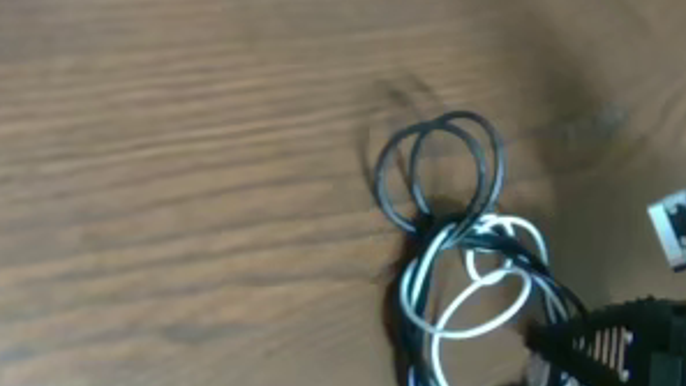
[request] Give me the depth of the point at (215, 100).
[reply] 35.8 centimetres.
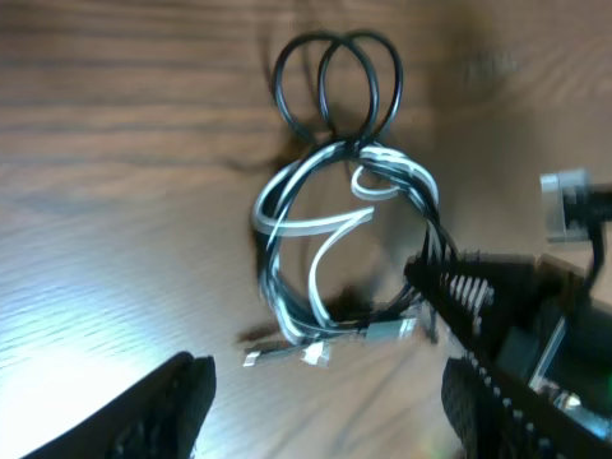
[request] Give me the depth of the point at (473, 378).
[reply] 8.7 centimetres.
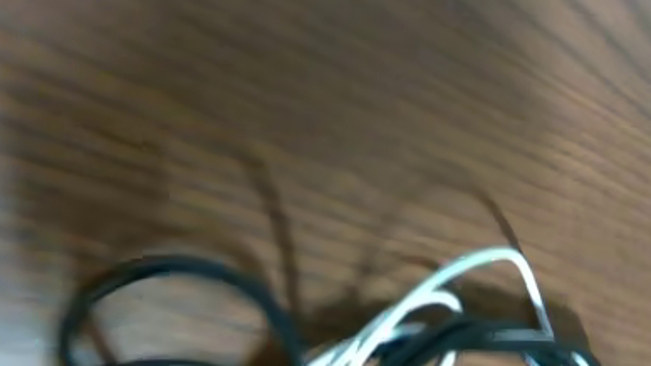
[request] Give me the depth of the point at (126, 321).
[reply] 13.6 centimetres.
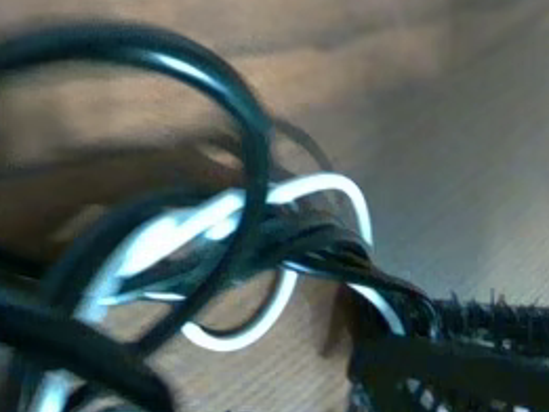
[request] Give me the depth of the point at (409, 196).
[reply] 21.7 centimetres.
